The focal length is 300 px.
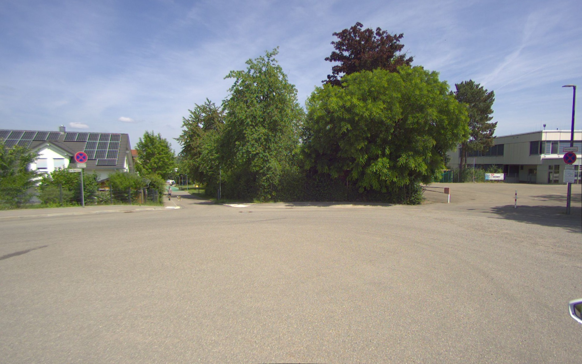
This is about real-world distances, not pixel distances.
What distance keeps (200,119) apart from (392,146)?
1418 inches

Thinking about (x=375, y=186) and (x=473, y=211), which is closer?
(x=473, y=211)

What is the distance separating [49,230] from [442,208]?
17889 mm

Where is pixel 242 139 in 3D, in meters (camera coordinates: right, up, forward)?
(-3.96, 3.29, 23.05)

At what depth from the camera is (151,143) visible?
2124 inches

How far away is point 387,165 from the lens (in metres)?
20.2

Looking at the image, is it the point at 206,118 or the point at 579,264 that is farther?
the point at 206,118

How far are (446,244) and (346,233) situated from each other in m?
2.75

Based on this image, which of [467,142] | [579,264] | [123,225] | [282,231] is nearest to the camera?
[579,264]

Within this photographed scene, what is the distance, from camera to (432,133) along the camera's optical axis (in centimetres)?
2244

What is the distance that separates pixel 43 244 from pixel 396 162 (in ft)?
59.3

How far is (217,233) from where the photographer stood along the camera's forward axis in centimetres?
894

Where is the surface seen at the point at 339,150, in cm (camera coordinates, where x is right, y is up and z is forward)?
(348, 237, 2217)

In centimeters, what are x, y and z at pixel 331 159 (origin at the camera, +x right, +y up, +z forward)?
(290, 178, 2241)

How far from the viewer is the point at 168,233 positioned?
8.81 metres

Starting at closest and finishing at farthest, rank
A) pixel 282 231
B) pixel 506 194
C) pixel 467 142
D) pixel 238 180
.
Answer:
pixel 282 231
pixel 506 194
pixel 238 180
pixel 467 142

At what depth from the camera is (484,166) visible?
203 feet

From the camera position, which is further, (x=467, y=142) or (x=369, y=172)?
(x=467, y=142)

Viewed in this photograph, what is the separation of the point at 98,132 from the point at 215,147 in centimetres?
1845

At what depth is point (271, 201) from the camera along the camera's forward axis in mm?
22238

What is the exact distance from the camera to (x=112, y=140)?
34.1m

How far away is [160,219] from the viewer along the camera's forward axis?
39.7 feet

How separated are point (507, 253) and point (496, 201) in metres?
15.2
